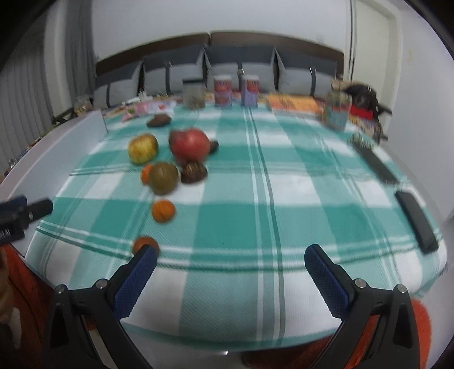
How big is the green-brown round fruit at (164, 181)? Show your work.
Physical size ≈ 4.9 cm
Edges: (164, 161), (164, 195)
Apparent size = 195 − 161 = 34 px
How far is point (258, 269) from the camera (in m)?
0.172
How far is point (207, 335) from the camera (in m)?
0.123
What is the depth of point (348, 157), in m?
0.344
